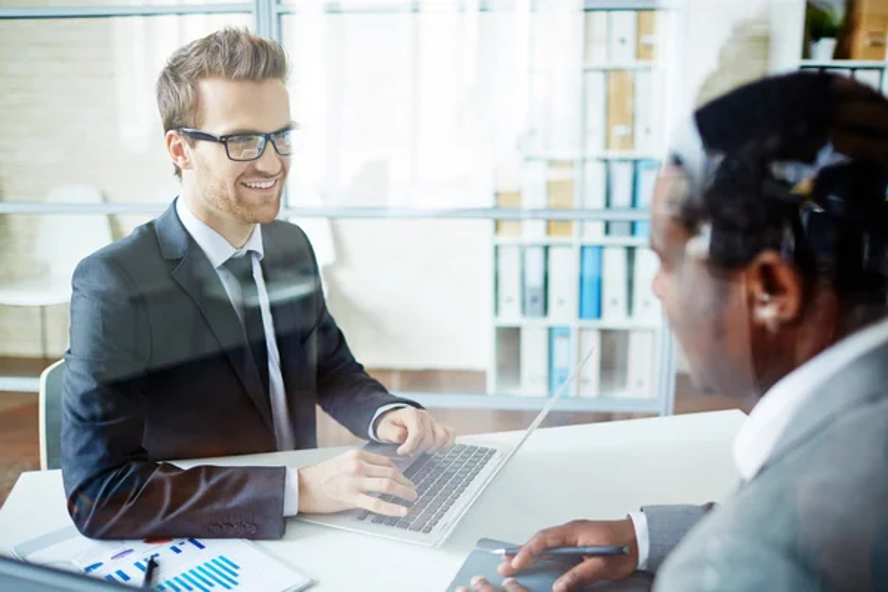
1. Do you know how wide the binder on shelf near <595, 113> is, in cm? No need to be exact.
About 7 cm.
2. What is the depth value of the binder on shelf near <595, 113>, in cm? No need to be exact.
About 449 cm.
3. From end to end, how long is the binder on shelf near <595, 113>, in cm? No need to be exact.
About 31 cm.
